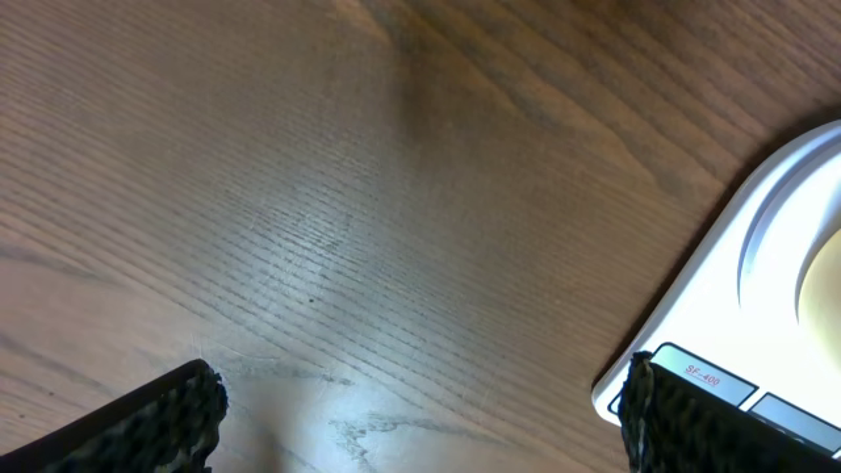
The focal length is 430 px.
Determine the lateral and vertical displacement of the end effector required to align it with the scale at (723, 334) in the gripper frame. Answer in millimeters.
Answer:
163 mm right; 76 mm down
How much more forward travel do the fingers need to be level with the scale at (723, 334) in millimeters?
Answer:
113 mm
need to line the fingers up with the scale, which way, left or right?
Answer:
right
